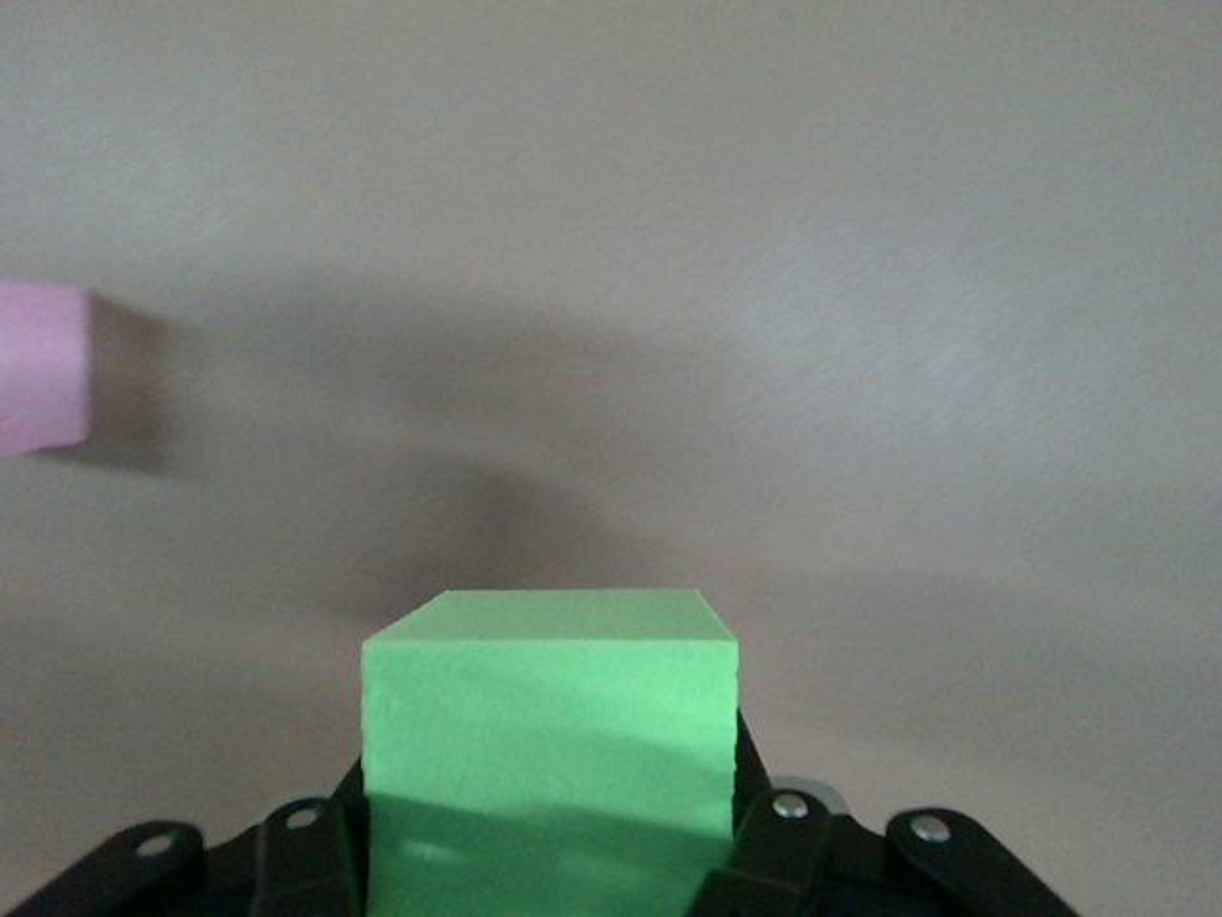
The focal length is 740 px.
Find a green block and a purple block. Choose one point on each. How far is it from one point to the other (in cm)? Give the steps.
Green block: pixel (548, 730), depth ≈ 11.1 cm
Purple block: pixel (44, 319), depth ≈ 27.9 cm
Difference in the image plane ≈ 22.8 cm
Depth difference = 27.9 − 11.1 = 16.8 cm
Straight-line distance = √(difference in the image plane² + depth difference²) = √(22.8² + 16.8²) = 28.3 cm
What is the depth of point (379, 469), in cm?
30.1
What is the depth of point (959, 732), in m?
0.302
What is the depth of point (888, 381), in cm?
28.1
